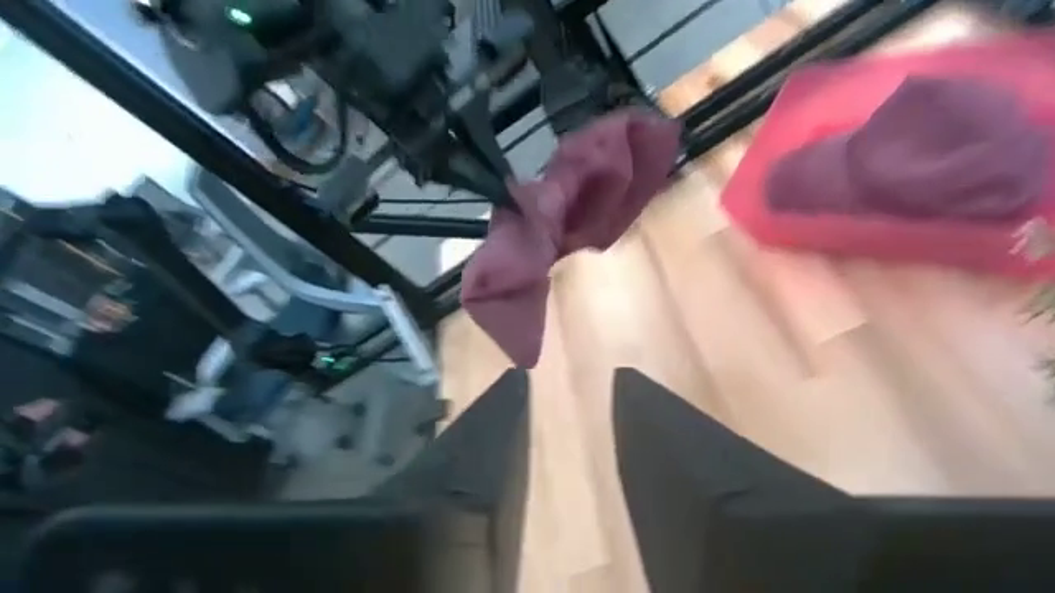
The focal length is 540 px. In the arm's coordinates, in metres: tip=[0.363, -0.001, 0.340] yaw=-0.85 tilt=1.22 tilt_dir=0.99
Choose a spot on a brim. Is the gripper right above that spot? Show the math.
Brim: at (811, 188)
Going straight down, the gripper lands: below the image
Offset right in the image ≈ 0.093 m
Offset up in the image ≈ 0.321 m
Image right, in the arm's axes = (cos(yaw), sin(yaw)) = (cos(-0.85), sin(-0.85)) = (0.660, -0.751)
Image up, in the arm's axes = (-sin(yaw), cos(yaw)) = (0.751, 0.660)
Move = offset right × image right + offset up × image up = 0.093 × (0.660, -0.751) + 0.321 × (0.751, 0.660) = (0.302, 0.142) m
Goal = tip + move = (0.363, -0.001) + (0.302, 0.142) = (0.665, 0.141) m
Length of the move = √(0.302² + 0.142²) = 0.334 m
Lined up (within 0.02 m)? 0.334 ≥ 0.02, so no
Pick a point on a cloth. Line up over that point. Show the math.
Cloth: at (610, 165)
Going straight down, the gripper lands: below the image
Offset right in the image ≈ -0.013 m
Offset up in the image ≈ 0.219 m
Image right, in the arm's axes = (cos(yaw), sin(yaw)) = (cos(-0.85), sin(-0.85)) = (0.660, -0.751)
Image up, in the arm's axes = (-sin(yaw), cos(yaw)) = (0.751, 0.660)
Move = offset right × image right + offset up × image up = -0.013 × (0.660, -0.751) + 0.219 × (0.751, 0.660) = (0.156, 0.154) m
Goal = tip + move = (0.363, -0.001) + (0.156, 0.154) = (0.519, 0.153) m
Length of the move = √(0.156² + 0.154²) = 0.219 m
Lined up before the move (within 0.02 m)? 0.219 ≥ 0.02, so no
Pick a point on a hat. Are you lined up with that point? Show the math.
Hat: at (943, 158)
Going straight down, the gripper lands: below the image
Offset right in the image ≈ 0.171 m
Offset up in the image ≈ 0.274 m
Image right, in the arm's axes = (cos(yaw), sin(yaw)) = (cos(-0.85), sin(-0.85)) = (0.660, -0.751)
Image up, in the arm's axes = (-sin(yaw), cos(yaw)) = (0.751, 0.660)
Move = offset right × image right + offset up × image up = 0.171 × (0.660, -0.751) + 0.274 × (0.751, 0.660) = (0.319, 0.052) m
Goal = tip + move = (0.363, -0.001) + (0.319, 0.052) = (0.682, 0.051) m
Length of the move = √(0.319² + 0.052²) = 0.323 m
Lined up (within 0.02 m)? 0.323 ≥ 0.02, so no
